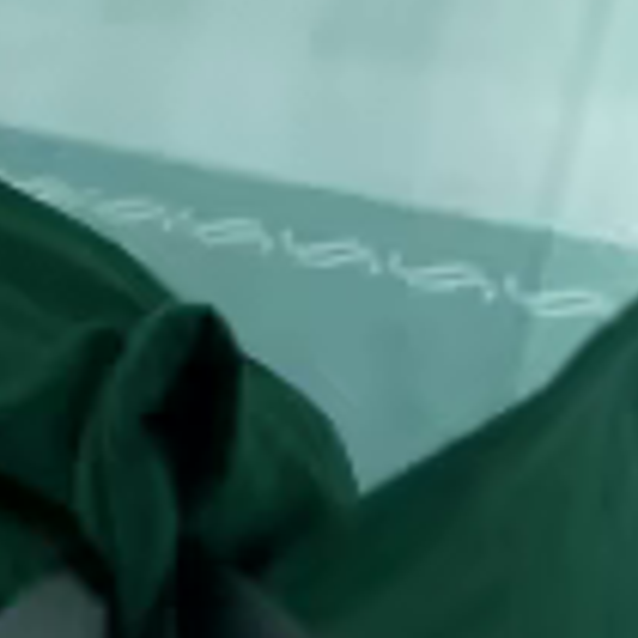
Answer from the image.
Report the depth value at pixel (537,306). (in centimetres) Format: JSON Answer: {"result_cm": 41.6}
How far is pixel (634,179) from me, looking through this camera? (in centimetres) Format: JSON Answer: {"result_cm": 41.2}
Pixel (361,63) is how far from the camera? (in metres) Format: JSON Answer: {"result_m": 0.437}
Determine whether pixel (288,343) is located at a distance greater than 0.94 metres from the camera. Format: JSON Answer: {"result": false}
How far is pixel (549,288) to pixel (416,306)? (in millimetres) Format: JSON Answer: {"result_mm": 39}
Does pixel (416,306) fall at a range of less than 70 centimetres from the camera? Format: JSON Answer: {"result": true}
